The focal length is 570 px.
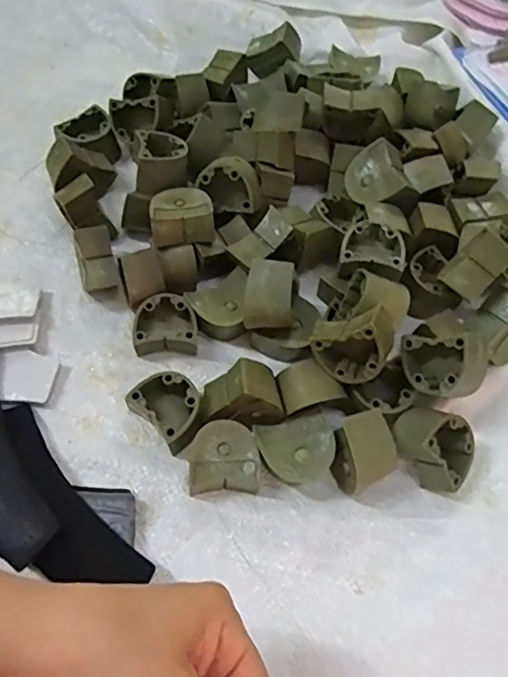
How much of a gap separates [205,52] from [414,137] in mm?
233

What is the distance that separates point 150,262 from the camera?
398 millimetres

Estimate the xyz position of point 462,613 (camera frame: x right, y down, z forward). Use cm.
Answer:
(12.4, 16.3, 34.6)

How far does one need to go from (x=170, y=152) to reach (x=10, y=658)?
0.34 metres

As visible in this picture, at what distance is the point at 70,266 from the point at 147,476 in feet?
0.59

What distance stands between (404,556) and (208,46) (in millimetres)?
489

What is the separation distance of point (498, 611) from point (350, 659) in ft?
0.31

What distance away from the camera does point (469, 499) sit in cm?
37.9

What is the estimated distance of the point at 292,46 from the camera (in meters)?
0.52

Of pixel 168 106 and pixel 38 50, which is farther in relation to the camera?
pixel 38 50

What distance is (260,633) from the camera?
0.34 m

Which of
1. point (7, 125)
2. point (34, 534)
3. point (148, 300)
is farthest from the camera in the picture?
point (7, 125)

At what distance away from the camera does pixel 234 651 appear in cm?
24.0

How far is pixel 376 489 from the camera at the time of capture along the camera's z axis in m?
0.38

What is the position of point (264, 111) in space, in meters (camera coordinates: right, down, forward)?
(0.008, -0.184, 0.453)

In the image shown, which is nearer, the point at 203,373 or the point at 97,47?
the point at 203,373

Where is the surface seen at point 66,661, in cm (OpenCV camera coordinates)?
(-6.7, 11.5, 20.6)

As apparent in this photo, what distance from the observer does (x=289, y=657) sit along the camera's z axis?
33.1 cm

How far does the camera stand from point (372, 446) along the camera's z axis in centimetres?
35.9

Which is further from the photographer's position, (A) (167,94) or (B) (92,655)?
(A) (167,94)

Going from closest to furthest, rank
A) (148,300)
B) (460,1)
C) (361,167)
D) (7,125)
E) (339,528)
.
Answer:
1. (339,528)
2. (148,300)
3. (361,167)
4. (7,125)
5. (460,1)

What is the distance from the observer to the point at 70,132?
0.47m
